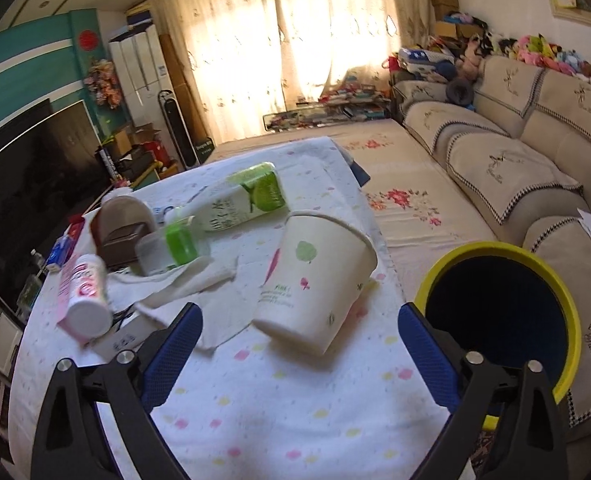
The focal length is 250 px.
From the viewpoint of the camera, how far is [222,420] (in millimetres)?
136

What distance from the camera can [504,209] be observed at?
26.54 inches

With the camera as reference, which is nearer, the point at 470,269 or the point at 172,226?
the point at 172,226

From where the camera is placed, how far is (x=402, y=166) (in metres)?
1.352

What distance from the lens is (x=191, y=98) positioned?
2.294 m

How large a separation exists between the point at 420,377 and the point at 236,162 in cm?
38.7

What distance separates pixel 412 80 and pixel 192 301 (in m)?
2.277

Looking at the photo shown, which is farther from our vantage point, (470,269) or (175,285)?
(470,269)

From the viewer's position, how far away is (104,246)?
0.227 meters

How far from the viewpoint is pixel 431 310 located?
24.3 centimetres

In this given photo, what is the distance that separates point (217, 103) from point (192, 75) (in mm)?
480

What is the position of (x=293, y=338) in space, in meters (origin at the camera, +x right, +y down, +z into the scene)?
(-0.001, 0.059, 0.141)

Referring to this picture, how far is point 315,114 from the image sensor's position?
2.238 m

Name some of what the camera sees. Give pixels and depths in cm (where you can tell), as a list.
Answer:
- tabletop (286, 430): 12.7 cm
- white paper cup (316, 279): 15.2 cm
- green-labelled bottle (241, 204): 27.4 cm
- crumpled white napkin (189, 287): 21.5 cm
- pink label (86, 293)

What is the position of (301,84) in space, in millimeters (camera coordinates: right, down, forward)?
(62, -1686, 2305)

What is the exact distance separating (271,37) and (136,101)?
1.529 meters

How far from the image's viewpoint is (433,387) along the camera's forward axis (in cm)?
6.8

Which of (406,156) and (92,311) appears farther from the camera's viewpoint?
(406,156)
